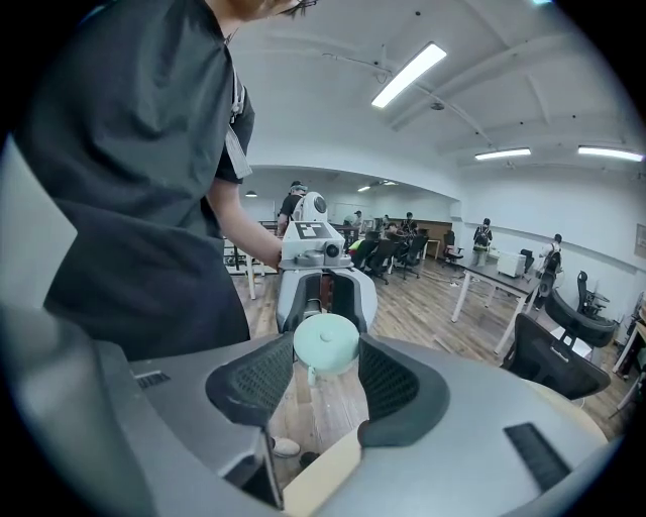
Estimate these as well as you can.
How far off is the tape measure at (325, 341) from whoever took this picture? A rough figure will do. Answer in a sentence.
The tape measure at (325, 341) appears at a camera distance of 10 cm.
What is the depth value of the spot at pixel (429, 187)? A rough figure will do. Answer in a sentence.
The depth of the spot at pixel (429, 187) is 321 cm.
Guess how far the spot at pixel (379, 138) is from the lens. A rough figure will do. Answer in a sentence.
By my estimate, the spot at pixel (379, 138) is 264 cm from the camera.
